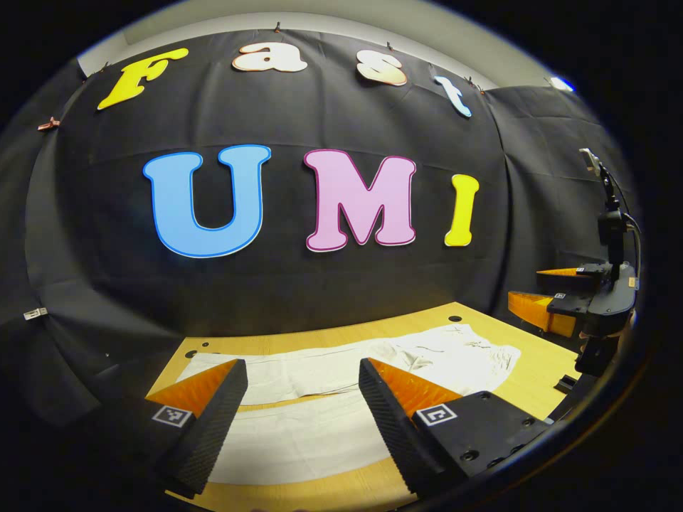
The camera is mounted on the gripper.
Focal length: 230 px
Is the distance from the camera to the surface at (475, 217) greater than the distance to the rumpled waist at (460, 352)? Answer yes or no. Yes.
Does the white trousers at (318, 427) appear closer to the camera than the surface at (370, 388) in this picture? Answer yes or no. No.
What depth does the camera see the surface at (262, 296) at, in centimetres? 58.2 centimetres from the camera.
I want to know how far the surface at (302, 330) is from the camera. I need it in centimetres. 67.9 centimetres or so.
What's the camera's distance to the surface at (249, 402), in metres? 0.354 metres or so.
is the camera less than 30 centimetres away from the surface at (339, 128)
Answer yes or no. No.
